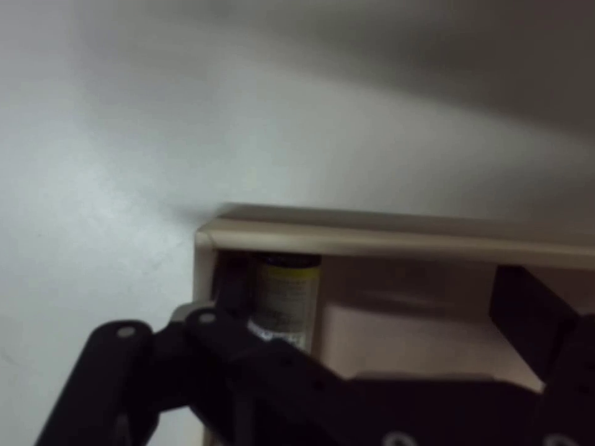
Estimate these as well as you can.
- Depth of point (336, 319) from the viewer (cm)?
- Around 18.4 cm.
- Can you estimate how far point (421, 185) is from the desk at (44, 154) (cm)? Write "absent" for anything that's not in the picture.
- Around 14.3 cm.
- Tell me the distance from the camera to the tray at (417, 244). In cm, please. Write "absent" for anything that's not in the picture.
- Around 16.1 cm.
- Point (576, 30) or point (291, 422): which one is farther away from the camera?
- Point (576, 30).
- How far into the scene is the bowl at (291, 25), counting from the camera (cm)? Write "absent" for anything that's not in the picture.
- absent
